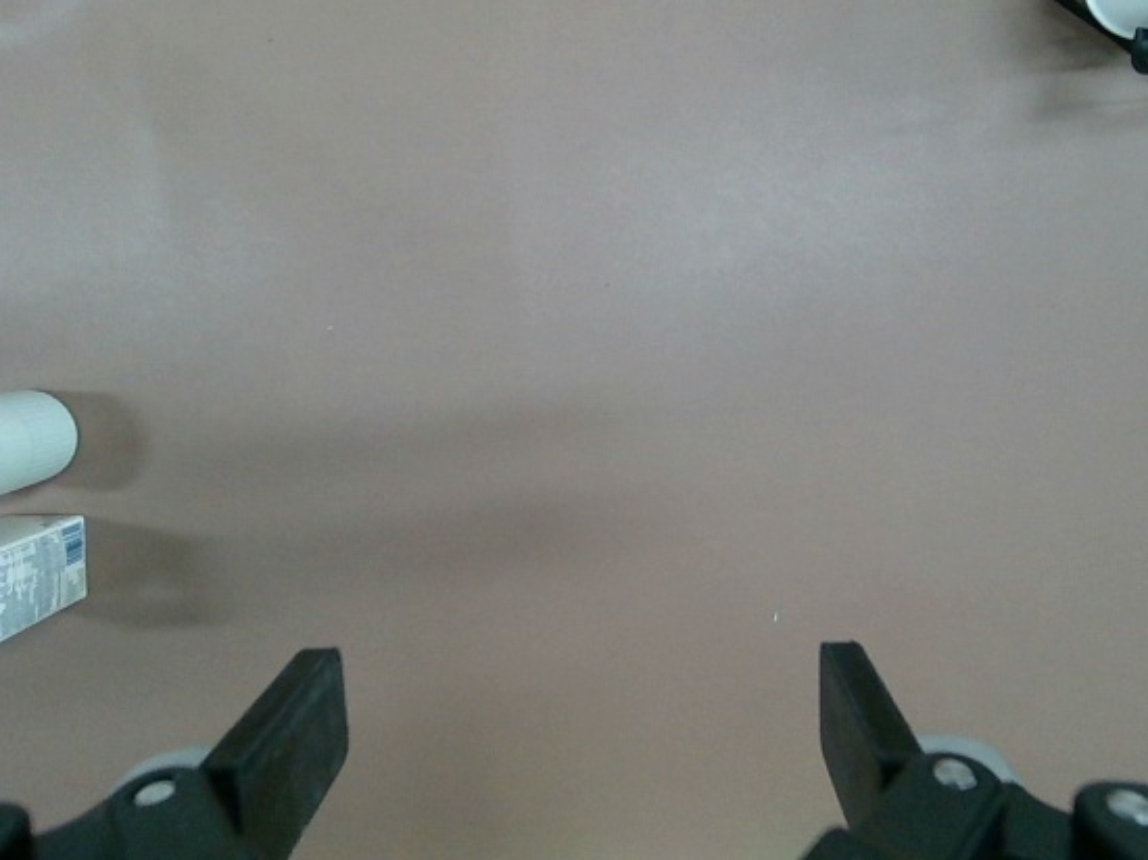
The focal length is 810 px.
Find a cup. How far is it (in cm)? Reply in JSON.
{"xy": [19, 433], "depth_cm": 59.4}
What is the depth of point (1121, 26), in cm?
57.2
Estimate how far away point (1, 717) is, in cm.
69.5
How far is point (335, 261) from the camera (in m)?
0.655
